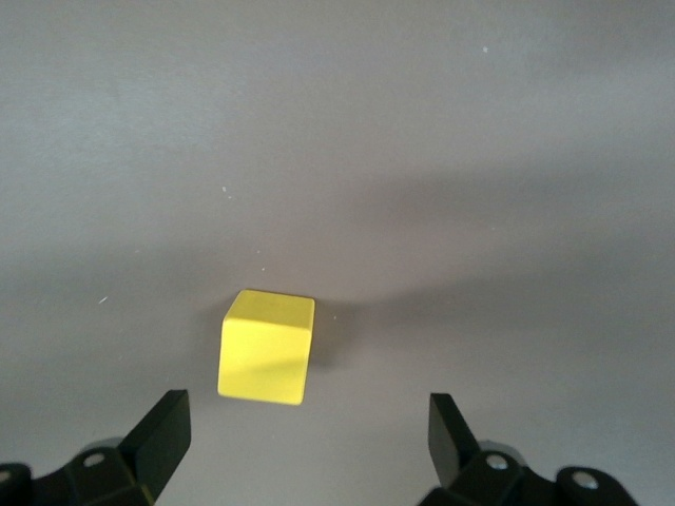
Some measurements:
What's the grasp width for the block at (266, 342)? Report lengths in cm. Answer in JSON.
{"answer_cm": 5}
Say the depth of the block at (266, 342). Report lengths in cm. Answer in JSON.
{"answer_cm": 23}
